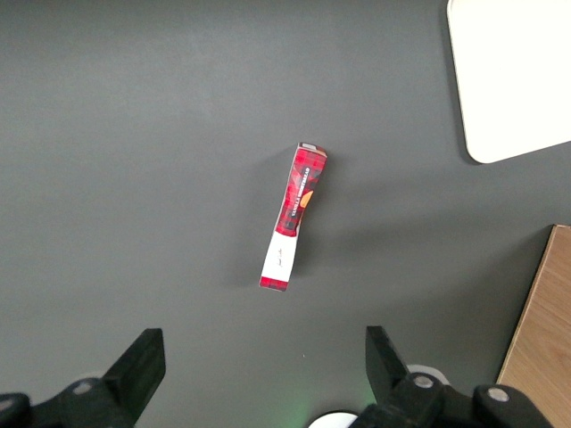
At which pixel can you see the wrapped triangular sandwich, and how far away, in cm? No wrapped triangular sandwich in view, so I can't say.
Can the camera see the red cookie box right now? Yep.
